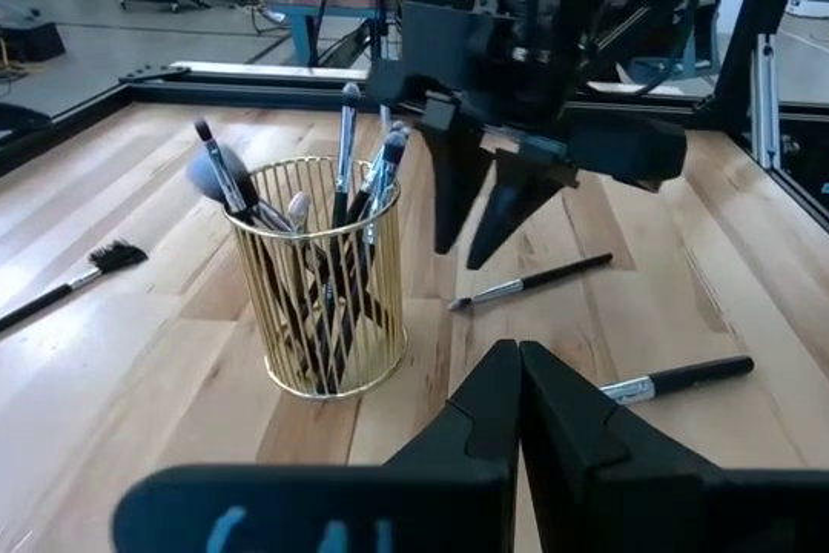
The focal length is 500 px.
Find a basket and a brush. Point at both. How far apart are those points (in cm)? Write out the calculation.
Basket: at (320, 271), depth ≈ 21.9 cm
Brush: at (118, 255), depth ≈ 33.9 cm
Difference across the image ≈ 17.9 cm
Depth difference = 33.9 - 21.9 = 12.0 cm
Distance = √(difference across the image² + depth difference²) = √(17.9² + 12.0²) = 21.6 cm
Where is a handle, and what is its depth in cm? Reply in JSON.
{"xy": [6, 321], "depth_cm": 28.5}
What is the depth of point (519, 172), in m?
0.27
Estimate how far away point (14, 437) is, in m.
0.23
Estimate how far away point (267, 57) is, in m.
3.42
